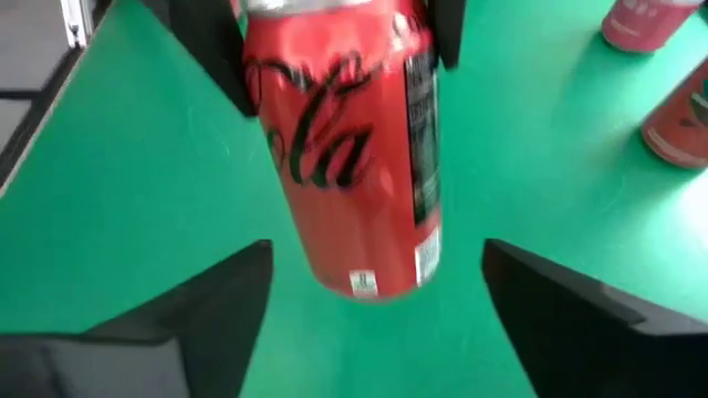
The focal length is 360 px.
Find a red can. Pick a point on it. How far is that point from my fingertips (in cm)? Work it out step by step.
Where the fingertips would meet: at (386, 259), depth ≈ 10.9 cm
Red can: at (349, 155), depth ≈ 10.7 cm
Ahead = object depth − fingertip depth = 10.7 − 10.9 = -0.2 cm
Right of the fingertips ≈ -1.1 cm
Down from the fingertips ≈ -3.1 cm
Straight-line distance = √(ahead² + right² + down²) = √((-0.2)² + (-1.1)² + (-3.1)²) = 3.3 cm
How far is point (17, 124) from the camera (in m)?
0.338
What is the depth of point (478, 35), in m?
0.397
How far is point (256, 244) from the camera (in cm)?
10.1
